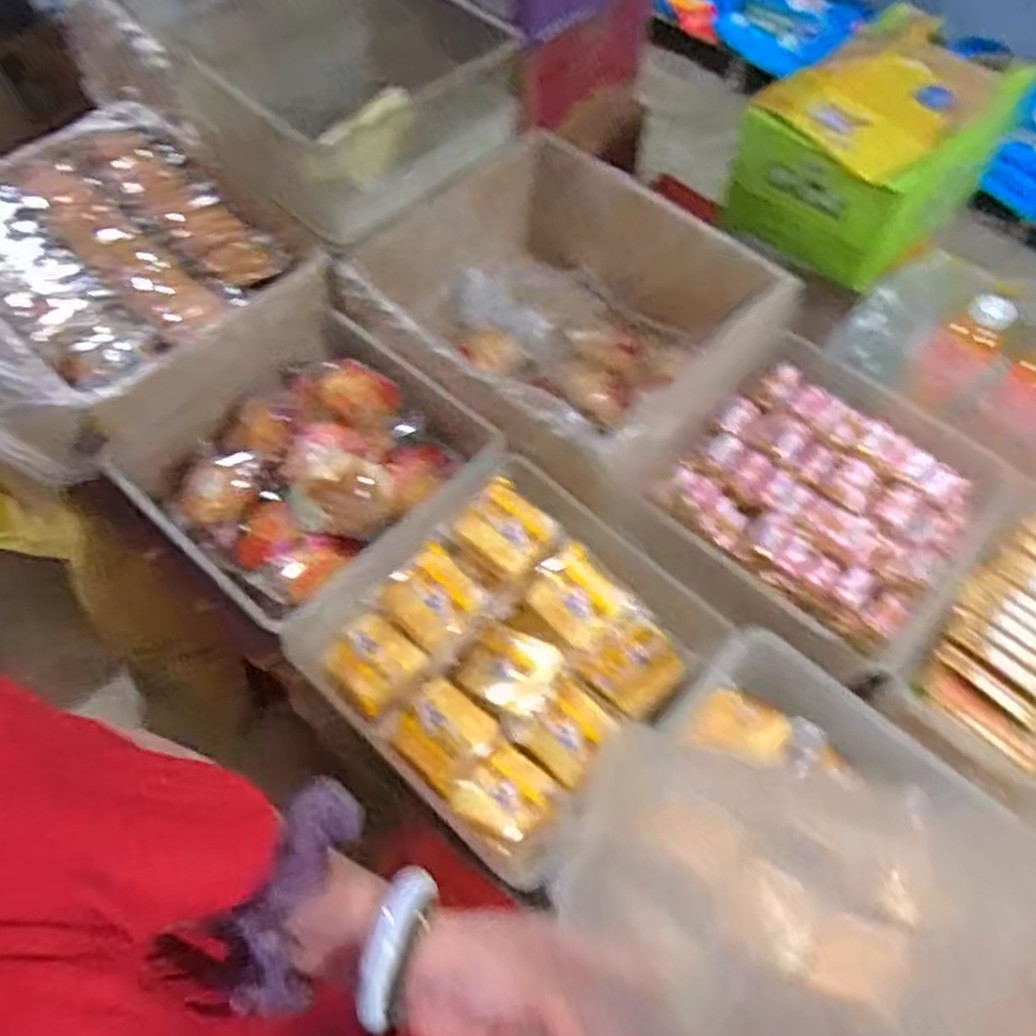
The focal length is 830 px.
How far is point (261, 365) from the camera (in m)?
0.795
